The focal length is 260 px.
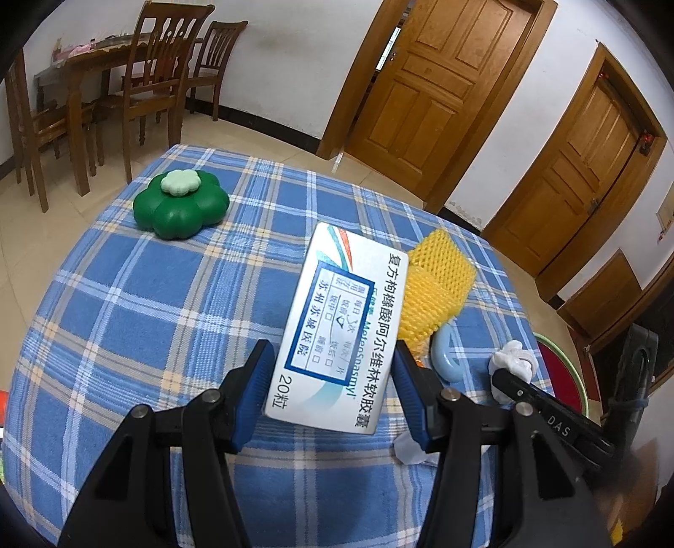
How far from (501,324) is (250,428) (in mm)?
316

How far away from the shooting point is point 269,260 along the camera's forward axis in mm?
218

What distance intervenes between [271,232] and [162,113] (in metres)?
2.441

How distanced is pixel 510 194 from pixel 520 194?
8.6cm

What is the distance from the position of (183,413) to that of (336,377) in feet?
0.199

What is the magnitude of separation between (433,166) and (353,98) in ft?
2.514

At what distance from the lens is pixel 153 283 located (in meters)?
0.160

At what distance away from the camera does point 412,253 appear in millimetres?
257

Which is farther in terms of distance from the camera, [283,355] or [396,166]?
[396,166]

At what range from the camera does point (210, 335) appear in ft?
0.511

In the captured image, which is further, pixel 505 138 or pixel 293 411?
pixel 505 138

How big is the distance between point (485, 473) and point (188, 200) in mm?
349

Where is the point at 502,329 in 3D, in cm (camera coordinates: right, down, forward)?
(20.9, 6.9, 27.3)

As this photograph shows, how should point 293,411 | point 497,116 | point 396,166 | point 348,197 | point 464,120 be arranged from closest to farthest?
1. point 293,411
2. point 348,197
3. point 497,116
4. point 464,120
5. point 396,166

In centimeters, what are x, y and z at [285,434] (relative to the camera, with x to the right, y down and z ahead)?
(-3.1, 9.6, 13.2)

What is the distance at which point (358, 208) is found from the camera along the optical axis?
32.9cm

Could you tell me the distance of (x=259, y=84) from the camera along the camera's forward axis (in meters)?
1.521

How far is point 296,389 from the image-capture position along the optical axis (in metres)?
0.094

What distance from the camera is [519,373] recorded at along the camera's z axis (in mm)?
171

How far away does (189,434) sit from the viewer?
54 mm

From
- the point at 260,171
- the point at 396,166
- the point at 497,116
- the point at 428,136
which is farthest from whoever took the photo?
the point at 396,166

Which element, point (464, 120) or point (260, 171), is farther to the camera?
point (464, 120)

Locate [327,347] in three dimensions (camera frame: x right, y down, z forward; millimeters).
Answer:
(-4, 30, 102)
